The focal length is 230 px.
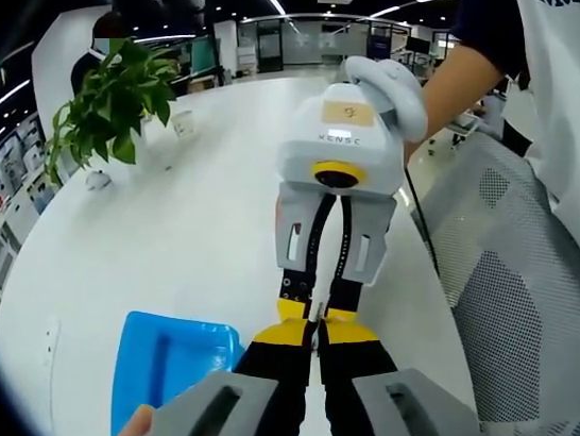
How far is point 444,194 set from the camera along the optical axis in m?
0.262

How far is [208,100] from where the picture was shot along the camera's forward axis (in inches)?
41.37

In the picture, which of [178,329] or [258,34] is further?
[258,34]

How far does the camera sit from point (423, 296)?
210 millimetres

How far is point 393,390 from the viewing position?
0.048m

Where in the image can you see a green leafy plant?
(114, 100)

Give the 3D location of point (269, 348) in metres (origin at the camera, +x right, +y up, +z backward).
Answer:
(-0.009, -0.051, -0.078)

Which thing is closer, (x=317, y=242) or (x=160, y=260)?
(x=317, y=242)

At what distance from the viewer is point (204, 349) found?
190mm

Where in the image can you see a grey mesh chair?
(522, 313)

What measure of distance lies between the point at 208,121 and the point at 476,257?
0.844 meters

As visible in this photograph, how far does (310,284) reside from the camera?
15.6cm

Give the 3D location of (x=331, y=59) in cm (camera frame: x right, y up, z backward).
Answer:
(100.5, 427.7, -487.1)

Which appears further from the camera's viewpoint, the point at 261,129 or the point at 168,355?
the point at 261,129

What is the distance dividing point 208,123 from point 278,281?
0.666 meters

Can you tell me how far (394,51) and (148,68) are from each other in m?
6.082

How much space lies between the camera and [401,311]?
0.203m

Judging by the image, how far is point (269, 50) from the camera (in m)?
4.896
